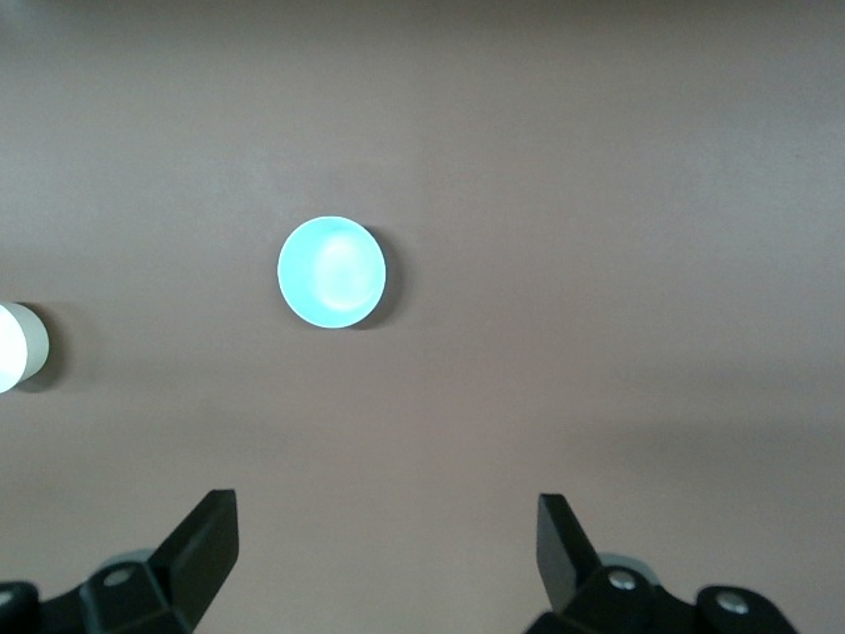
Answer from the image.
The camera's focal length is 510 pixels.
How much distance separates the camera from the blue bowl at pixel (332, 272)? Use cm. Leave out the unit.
59.1
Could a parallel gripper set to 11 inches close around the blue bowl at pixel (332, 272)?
Yes
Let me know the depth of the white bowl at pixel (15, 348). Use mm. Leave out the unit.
603
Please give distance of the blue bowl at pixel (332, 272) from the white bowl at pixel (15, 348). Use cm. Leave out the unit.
39.2
